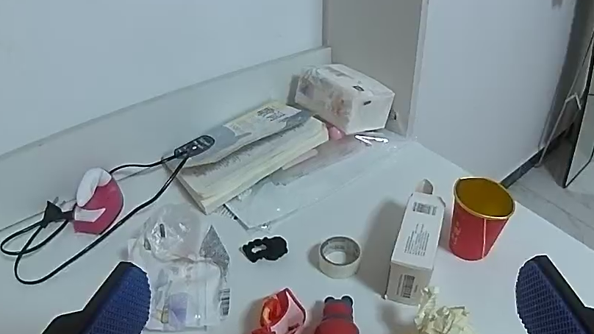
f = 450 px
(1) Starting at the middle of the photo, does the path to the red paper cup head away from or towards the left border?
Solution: Away from
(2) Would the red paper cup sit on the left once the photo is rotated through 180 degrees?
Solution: Yes
